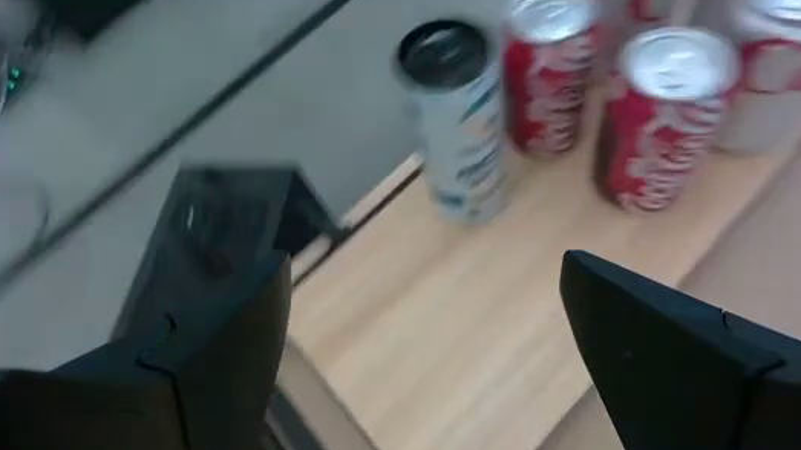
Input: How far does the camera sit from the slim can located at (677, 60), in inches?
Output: 10.8 inches
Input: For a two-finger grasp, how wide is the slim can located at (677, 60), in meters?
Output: 0.062 meters
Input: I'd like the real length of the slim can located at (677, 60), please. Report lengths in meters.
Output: 0.125 meters
